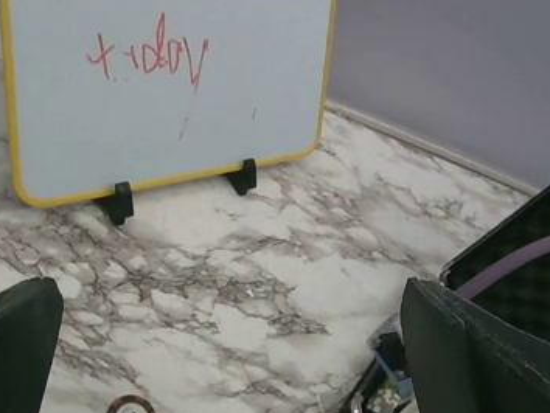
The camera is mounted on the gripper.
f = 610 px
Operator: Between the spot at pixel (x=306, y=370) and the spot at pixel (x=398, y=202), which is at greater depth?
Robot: spot at pixel (x=398, y=202)
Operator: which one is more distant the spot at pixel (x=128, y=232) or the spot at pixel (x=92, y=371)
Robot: spot at pixel (x=128, y=232)
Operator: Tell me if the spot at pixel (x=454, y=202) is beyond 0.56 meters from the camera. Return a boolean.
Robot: True
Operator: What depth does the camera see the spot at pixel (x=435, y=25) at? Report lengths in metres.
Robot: 0.747
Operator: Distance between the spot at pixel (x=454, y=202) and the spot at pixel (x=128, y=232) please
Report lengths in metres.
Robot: 0.485
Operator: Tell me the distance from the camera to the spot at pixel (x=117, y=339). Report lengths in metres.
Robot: 0.487
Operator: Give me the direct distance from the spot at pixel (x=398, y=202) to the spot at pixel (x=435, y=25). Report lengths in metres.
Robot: 0.221
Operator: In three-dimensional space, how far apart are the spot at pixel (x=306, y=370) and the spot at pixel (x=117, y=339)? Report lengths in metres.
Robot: 0.180
